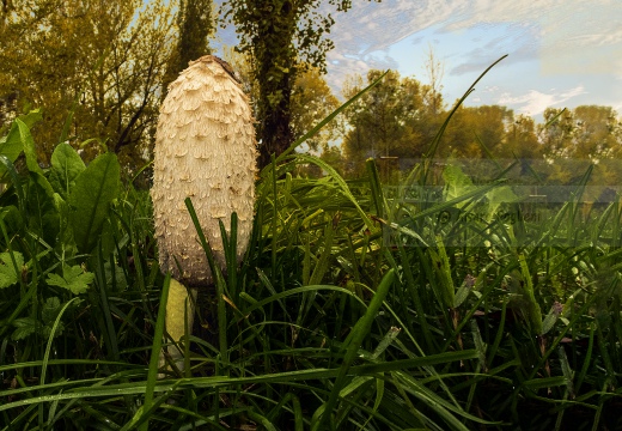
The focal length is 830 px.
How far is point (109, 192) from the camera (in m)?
0.432
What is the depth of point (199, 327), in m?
0.449
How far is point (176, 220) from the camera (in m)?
0.431
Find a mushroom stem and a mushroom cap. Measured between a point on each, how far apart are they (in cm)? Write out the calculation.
Mushroom stem: pixel (178, 320), depth ≈ 43.0 cm
Mushroom cap: pixel (203, 168), depth ≈ 42.7 cm
Difference across the image ≈ 7.9 cm
Depth difference = 43.0 − 42.7 = 0.3 cm
Total distance = √(difference across the image² + depth difference²) = √(7.9² + 0.3²) = 7.9 cm
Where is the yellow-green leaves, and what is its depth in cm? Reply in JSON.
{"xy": [93, 200], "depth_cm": 43.1}
